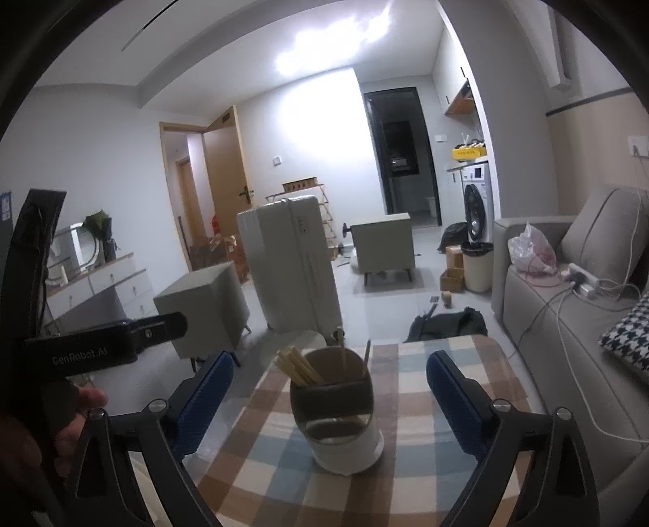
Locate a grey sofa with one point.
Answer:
(568, 324)

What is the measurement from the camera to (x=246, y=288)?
94.54 inches

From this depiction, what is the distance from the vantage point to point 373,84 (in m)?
2.61

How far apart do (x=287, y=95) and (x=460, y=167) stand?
2.22 m

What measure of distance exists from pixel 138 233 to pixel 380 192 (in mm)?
2592

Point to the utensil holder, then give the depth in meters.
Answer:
(345, 437), 0.279 meters

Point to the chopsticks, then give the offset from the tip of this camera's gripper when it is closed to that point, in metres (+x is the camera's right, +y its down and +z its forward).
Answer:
(298, 367), offset (-0.047, 0.081, 0.202)

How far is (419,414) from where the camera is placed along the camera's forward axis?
0.39m

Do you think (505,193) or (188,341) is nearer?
(188,341)

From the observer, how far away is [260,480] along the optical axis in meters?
0.30

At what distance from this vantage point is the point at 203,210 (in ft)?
10.88

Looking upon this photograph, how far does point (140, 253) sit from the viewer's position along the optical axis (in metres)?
1.82

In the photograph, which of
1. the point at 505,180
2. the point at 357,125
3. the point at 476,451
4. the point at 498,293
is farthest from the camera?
the point at 357,125

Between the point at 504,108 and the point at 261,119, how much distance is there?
273.3 centimetres

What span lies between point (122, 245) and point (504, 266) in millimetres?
2695

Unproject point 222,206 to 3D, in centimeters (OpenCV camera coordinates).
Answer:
(-137.2, -94.8, 283.6)

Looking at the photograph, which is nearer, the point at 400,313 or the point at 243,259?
the point at 400,313

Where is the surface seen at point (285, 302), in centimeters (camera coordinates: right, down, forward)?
(-20.3, 9.0, 109.8)

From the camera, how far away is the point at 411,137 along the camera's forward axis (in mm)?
3037

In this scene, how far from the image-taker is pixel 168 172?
84.96 inches
